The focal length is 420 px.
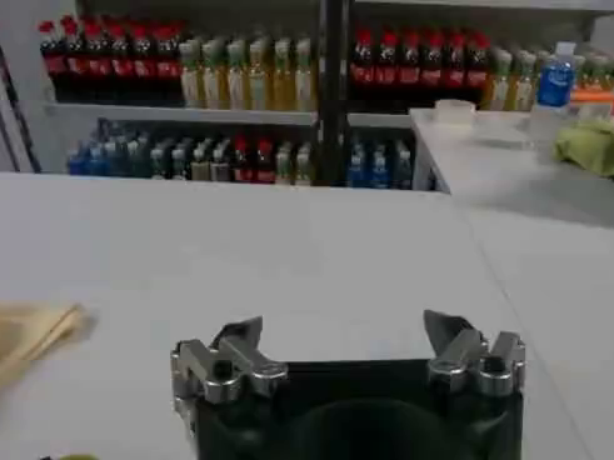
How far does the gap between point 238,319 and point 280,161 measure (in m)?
1.081

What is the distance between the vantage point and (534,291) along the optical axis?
1.389 feet

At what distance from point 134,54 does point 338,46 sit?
645 millimetres

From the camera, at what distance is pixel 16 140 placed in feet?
6.958

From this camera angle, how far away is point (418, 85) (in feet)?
4.243

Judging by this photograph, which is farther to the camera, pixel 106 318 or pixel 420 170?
pixel 420 170

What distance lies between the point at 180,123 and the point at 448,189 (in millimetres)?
1220

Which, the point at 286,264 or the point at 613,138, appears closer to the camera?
the point at 286,264

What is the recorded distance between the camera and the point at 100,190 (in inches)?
25.25

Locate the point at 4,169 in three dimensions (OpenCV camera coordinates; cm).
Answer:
(-153.8, -30.8, 220.8)

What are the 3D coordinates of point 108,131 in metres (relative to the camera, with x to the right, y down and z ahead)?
(-0.765, -0.379, 1.657)

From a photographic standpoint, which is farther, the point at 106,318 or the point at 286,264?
the point at 286,264

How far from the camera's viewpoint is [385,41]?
1261mm

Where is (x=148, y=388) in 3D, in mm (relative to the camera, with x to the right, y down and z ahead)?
(-121, 121, 322)

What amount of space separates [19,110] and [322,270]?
1311 mm

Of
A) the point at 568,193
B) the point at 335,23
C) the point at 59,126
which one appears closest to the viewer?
the point at 568,193

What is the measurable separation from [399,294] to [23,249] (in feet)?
1.418

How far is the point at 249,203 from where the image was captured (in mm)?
605

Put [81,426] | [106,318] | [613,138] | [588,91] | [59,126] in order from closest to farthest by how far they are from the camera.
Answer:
1. [81,426]
2. [106,318]
3. [613,138]
4. [588,91]
5. [59,126]

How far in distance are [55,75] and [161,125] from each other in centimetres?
36.1

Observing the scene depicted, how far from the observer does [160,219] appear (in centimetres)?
56.1

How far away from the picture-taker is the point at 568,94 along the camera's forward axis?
78.3cm

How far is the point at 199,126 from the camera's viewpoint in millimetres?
1612
